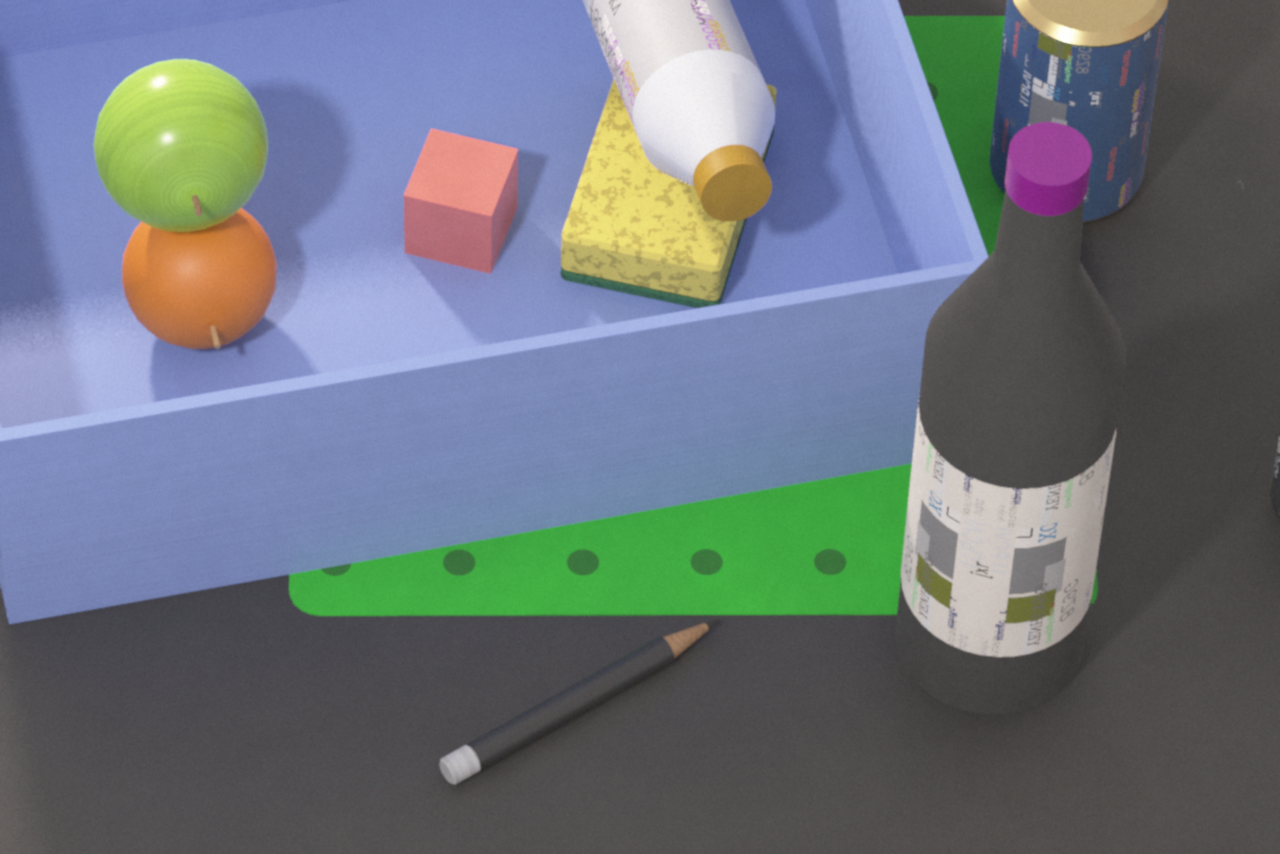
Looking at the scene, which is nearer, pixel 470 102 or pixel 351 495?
pixel 351 495

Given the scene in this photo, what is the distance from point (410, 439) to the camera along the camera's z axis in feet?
7.405

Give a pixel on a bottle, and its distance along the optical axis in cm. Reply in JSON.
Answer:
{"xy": [1013, 451], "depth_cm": 213.8}

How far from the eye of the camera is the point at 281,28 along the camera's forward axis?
2.482 metres

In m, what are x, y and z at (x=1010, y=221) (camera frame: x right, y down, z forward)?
(0.135, -0.075, 2.078)

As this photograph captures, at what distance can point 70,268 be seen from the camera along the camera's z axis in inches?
94.42

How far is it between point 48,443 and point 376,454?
0.136m

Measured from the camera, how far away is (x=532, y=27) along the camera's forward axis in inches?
97.86

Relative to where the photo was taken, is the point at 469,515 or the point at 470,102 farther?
the point at 470,102

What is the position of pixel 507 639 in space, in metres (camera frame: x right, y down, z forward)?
(-0.053, 0.085, 2.293)

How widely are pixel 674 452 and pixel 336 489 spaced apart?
139 millimetres

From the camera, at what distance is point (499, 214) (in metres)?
2.388

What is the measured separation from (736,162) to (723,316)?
10.3cm

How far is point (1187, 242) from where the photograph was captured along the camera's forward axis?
242.6 centimetres

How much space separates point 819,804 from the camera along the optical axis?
224.8 centimetres

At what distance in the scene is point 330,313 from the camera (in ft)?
7.831

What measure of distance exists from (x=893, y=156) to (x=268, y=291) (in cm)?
26.5
